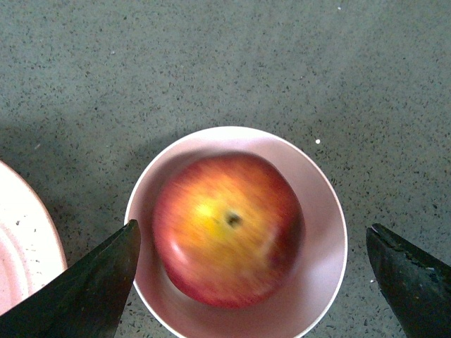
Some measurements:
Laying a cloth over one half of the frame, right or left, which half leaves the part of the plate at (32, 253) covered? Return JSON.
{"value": "left"}
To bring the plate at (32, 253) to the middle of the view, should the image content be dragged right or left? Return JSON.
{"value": "right"}
